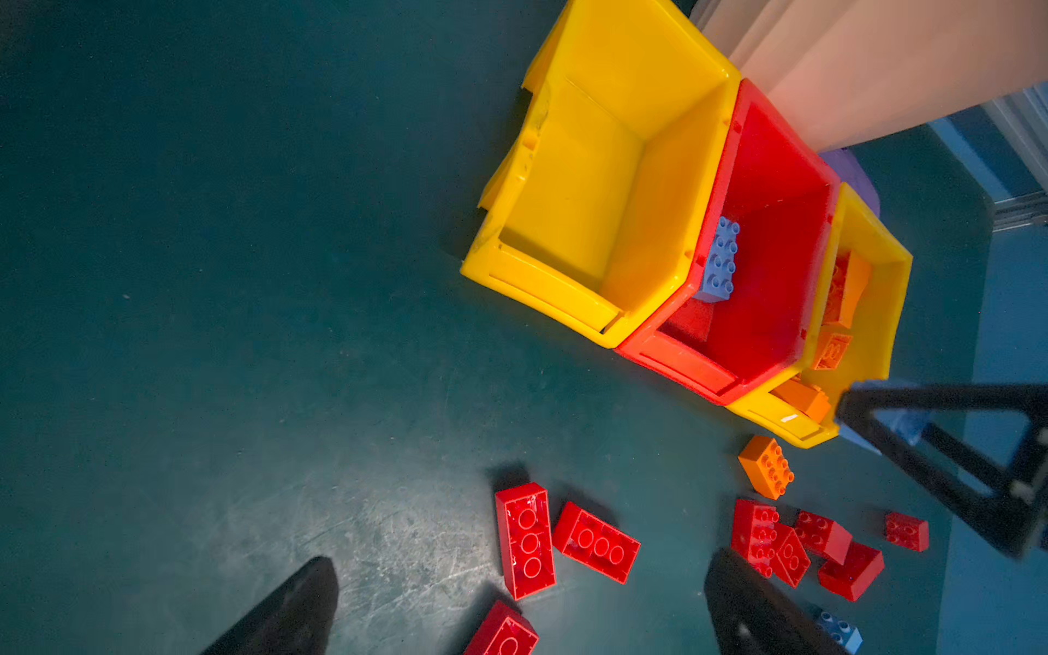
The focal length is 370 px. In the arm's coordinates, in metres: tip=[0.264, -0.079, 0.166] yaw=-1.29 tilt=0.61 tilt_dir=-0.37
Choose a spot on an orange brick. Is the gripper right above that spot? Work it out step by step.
Orange brick: pixel (762, 460)
Going straight down, the gripper lands at: (417, 439)
Gap right in the image ≈ 0.309 m
Gap up in the image ≈ -0.040 m
Image right, in the arm's axes = (cos(yaw), sin(yaw)) = (cos(-1.29), sin(-1.29)) = (0.277, -0.961)
Image up, in the arm's axes = (-sin(yaw), cos(yaw)) = (0.961, 0.277)
Move = gap right × image right + gap up × image up = 0.309 × (0.277, -0.961) + (-0.040) × (0.961, 0.277) = (0.047, -0.308) m
Goal = tip + move = (0.264, -0.079) + (0.047, -0.308) = (0.311, -0.387) m
Length of the move = √(0.047² + (-0.308)²) = 0.312 m
Lined up (within 0.02 m)? 0.312 ≥ 0.02, so no
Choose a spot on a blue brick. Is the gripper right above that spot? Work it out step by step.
Blue brick: pixel (718, 287)
Going straight down, the gripper lands at: (417, 439)
Gap right in the image ≈ 0.242 m
Gap up in the image ≈ 0.104 m
Image right, in the arm's axes = (cos(yaw), sin(yaw)) = (cos(-1.29), sin(-1.29)) = (0.277, -0.961)
Image up, in the arm's axes = (-sin(yaw), cos(yaw)) = (0.961, 0.277)
Move = gap right × image right + gap up × image up = 0.242 × (0.277, -0.961) + 0.104 × (0.961, 0.277) = (0.167, -0.204) m
Goal = tip + move = (0.264, -0.079) + (0.167, -0.204) = (0.431, -0.283) m
Length of the move = √(0.167² + (-0.204)²) = 0.264 m
Lined up (within 0.02 m)? 0.264 ≥ 0.02, so no
